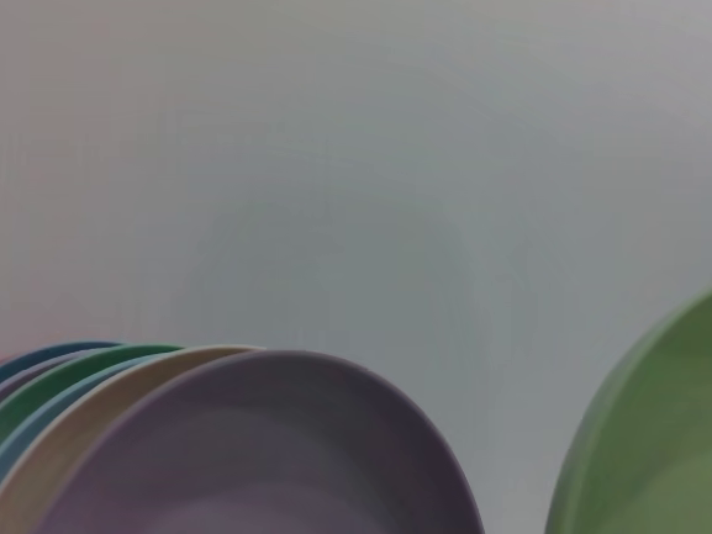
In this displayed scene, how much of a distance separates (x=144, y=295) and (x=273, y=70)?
17.2 cm

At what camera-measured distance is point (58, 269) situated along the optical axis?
0.436 meters

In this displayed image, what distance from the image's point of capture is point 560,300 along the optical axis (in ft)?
1.819

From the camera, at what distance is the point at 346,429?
0.943 feet

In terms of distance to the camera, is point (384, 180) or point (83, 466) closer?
point (83, 466)

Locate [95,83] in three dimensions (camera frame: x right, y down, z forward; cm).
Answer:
(-15.7, -11.1, 45.5)

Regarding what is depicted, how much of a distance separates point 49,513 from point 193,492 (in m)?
0.054

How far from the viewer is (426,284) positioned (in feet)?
1.723

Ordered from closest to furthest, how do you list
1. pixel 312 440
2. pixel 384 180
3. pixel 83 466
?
pixel 83 466, pixel 312 440, pixel 384 180

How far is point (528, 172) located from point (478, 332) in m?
0.127

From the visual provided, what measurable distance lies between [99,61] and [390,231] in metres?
0.215

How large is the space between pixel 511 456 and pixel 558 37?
1.035ft

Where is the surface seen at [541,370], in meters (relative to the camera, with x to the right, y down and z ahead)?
(0.132, 0.074, 0.542)

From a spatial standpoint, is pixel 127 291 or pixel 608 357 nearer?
pixel 127 291

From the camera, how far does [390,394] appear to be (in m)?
0.289

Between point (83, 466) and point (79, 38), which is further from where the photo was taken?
point (79, 38)

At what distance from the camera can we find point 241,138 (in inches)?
19.34

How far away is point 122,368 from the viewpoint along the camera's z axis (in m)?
0.280

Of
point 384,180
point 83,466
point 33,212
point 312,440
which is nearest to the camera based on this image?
point 83,466

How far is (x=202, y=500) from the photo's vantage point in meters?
0.260

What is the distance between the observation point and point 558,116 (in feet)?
1.883

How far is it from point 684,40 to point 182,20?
40.1cm

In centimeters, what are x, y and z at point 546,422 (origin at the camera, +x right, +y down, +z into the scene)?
(13.5, 11.0, 53.8)
